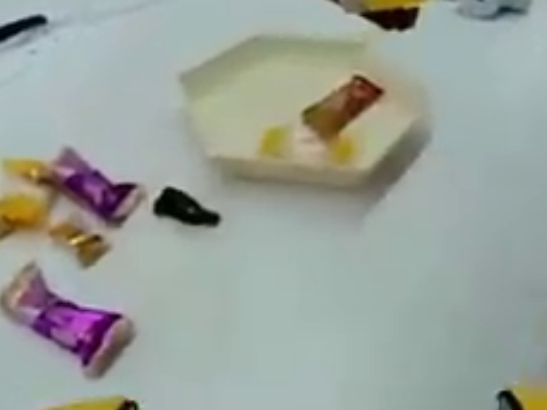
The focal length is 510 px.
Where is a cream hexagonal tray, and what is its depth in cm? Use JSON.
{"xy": [253, 89], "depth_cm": 47.3}
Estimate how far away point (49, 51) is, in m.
0.539
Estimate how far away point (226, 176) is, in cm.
38.8
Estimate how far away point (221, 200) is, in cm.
36.9
